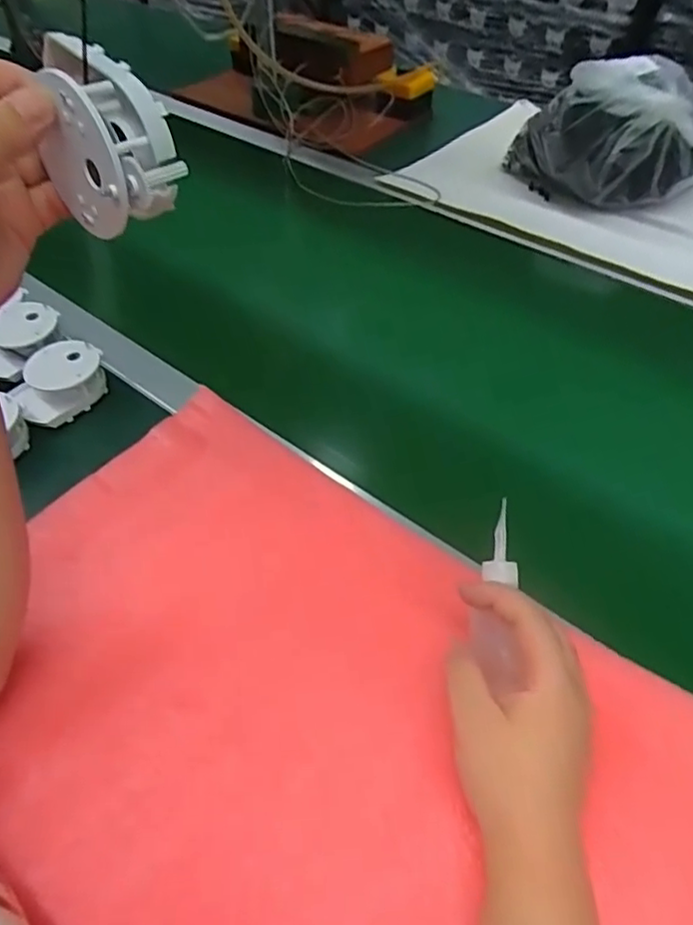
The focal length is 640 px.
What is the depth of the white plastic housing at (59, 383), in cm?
57.1
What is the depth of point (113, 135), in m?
0.249
